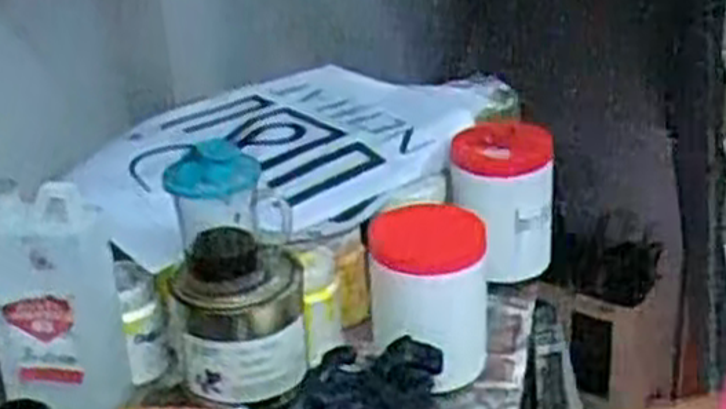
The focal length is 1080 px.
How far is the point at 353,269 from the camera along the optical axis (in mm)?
1054

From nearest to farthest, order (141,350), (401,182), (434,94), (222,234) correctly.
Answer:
(222,234) < (141,350) < (401,182) < (434,94)

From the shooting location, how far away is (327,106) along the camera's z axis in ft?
3.914

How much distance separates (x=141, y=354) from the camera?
974 millimetres

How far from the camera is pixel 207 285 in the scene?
86.0 cm

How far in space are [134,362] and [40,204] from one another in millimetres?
185

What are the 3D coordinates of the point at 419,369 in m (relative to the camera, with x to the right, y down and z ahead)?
(0.047, 0.138, 0.904)

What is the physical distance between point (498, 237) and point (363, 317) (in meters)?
0.168

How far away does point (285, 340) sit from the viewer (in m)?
0.891

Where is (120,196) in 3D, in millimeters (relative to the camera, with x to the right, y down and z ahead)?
(-243, -8, 1075)

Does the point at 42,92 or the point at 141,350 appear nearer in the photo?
the point at 141,350

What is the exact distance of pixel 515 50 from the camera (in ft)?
3.603

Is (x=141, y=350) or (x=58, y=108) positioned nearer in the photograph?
(x=141, y=350)

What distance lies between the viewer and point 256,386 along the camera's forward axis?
2.889 feet

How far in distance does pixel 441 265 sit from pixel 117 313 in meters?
0.282

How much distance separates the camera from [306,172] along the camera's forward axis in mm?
1085

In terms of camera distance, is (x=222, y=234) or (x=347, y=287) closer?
(x=222, y=234)

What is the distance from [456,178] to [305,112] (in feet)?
0.648

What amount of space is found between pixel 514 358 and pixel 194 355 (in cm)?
30.7

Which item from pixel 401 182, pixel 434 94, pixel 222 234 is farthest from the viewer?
pixel 434 94

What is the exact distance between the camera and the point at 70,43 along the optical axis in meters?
1.116

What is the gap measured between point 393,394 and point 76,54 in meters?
0.514

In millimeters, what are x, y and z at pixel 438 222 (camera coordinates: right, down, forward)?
(65, 15, 928)
